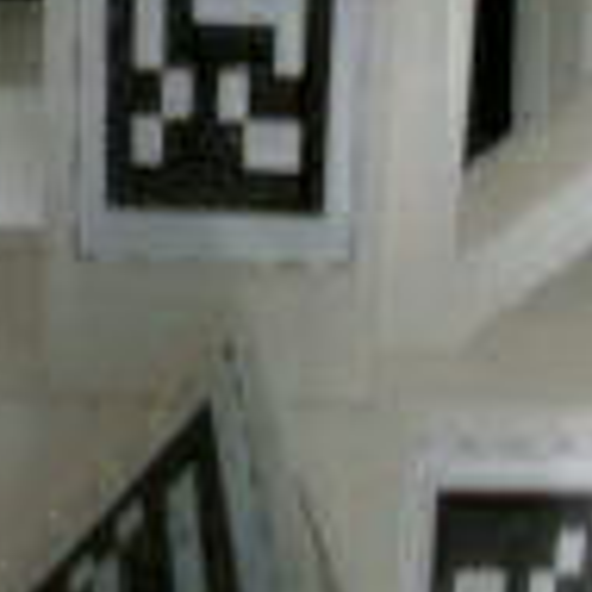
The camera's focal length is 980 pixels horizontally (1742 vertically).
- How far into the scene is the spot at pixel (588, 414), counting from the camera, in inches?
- The depth is 3.9 in.
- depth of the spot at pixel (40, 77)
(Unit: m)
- Looks like 0.157 m.
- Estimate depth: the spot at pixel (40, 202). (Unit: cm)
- Roughly 15.7 cm.
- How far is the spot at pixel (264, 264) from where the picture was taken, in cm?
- That's 9.0 cm.
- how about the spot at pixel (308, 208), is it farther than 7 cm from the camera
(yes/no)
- yes
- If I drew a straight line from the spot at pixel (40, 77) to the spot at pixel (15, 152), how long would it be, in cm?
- The distance is about 0.8 cm.
